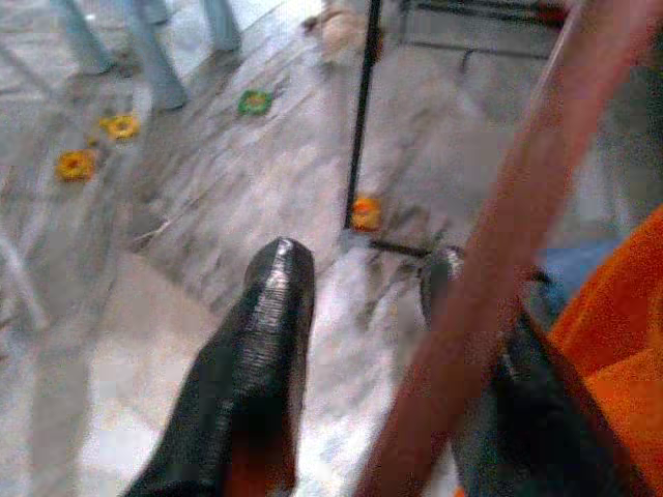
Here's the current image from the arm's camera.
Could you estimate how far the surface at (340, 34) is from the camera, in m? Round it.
Roughly 1.02 meters from the viewpoint.
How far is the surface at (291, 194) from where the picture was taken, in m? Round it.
The surface at (291, 194) sits about 0.90 meters away.
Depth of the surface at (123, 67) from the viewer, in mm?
I'd estimate 1092 millimeters.
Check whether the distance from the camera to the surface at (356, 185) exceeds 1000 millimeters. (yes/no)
No
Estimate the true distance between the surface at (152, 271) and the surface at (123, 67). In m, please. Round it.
0.61 meters or so.
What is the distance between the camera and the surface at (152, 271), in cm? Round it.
Somewhere near 83 centimeters.
